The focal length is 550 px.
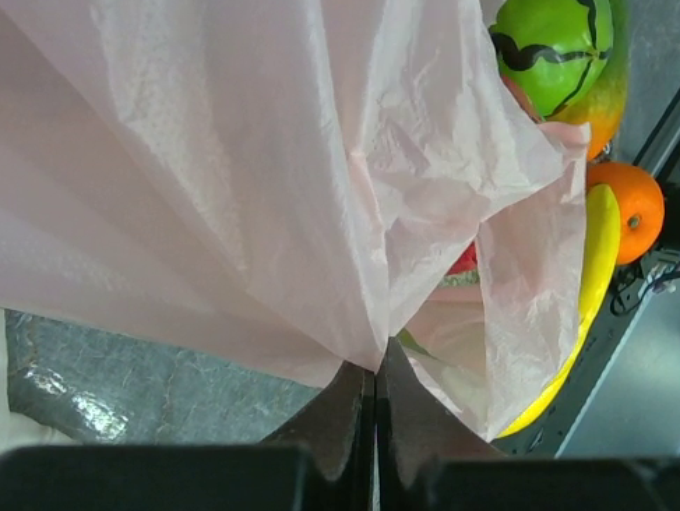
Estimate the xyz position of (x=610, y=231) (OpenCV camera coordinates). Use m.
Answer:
(0.175, -0.016, 0.341)

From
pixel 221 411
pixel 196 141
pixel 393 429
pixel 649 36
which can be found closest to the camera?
pixel 393 429

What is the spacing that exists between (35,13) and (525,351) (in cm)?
16.4

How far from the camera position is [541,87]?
26.0 cm

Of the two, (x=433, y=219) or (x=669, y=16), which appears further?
(x=669, y=16)

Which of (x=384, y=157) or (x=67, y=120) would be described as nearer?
(x=384, y=157)

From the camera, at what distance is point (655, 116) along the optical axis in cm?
49.9

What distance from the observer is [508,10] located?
25.2cm

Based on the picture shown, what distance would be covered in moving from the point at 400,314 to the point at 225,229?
0.049 metres

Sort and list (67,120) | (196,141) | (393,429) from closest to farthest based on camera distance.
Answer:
(393,429), (196,141), (67,120)

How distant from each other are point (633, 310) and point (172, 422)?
0.477 m

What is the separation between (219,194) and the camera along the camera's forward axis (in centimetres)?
14.2

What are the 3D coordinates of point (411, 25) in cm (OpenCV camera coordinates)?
(1.8, -5.6, 13.5)

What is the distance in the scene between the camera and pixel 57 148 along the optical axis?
0.546 feet

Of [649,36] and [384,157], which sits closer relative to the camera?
[384,157]

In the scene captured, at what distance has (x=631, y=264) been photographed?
20.07 inches

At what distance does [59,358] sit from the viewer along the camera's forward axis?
228 mm

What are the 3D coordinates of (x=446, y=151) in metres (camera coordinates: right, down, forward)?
(0.028, -0.028, 0.146)

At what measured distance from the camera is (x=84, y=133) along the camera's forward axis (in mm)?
162

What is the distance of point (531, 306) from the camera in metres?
0.169

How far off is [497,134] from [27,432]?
0.651ft

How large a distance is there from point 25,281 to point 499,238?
0.491ft

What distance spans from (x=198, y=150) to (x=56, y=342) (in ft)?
0.431
